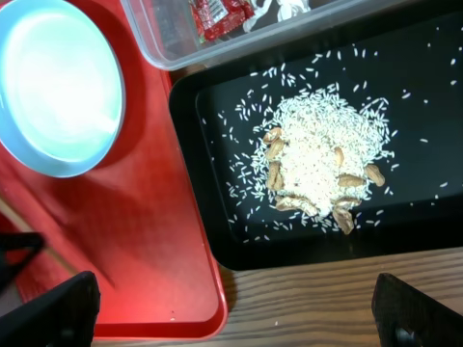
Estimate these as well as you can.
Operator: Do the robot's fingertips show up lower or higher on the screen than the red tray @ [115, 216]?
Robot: Lower.
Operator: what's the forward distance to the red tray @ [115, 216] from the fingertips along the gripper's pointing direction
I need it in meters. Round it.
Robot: 0.24 meters.
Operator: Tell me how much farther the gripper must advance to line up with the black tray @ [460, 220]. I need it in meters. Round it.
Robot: 0.16 meters.
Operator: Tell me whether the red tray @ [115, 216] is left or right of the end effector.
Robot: Left.
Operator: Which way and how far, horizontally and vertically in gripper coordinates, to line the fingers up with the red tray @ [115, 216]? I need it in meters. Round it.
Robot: 0.14 meters to the left, 0.13 meters down.
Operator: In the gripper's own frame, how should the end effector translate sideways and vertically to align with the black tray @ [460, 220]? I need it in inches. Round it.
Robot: 8 inches to the right, 3 inches down.
